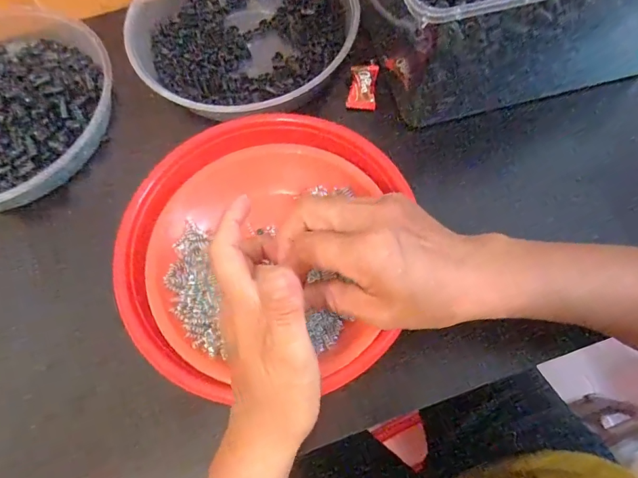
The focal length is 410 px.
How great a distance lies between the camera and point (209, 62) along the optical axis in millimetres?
433

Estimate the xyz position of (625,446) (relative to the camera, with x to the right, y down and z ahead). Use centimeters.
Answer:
(52.9, 35.9, 71.3)

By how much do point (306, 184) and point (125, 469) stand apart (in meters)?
0.332

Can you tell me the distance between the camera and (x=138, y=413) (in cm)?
43.2

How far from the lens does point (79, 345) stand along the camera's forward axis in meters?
0.418

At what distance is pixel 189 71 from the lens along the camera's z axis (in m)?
0.425

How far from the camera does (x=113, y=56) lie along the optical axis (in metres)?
0.428

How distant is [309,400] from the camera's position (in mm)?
202

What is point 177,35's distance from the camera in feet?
1.464

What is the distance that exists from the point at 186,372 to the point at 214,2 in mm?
400

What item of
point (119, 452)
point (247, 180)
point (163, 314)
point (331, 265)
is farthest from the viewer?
point (119, 452)

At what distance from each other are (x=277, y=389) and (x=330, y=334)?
0.371 feet

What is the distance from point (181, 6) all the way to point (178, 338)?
1.225 ft

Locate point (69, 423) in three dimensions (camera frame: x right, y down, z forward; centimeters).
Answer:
(-24.2, 17.8, 40.0)

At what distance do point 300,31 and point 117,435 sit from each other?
0.457 m

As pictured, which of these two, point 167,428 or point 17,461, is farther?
point 167,428

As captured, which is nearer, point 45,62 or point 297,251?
point 297,251

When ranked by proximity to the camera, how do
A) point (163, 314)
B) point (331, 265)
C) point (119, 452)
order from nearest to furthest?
point (331, 265)
point (163, 314)
point (119, 452)

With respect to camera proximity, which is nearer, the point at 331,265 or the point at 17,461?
the point at 331,265

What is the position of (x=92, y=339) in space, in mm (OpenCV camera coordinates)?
(-234, 104, 428)

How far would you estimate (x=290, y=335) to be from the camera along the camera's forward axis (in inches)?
7.59

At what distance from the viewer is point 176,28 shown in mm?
450

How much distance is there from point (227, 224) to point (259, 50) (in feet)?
0.919
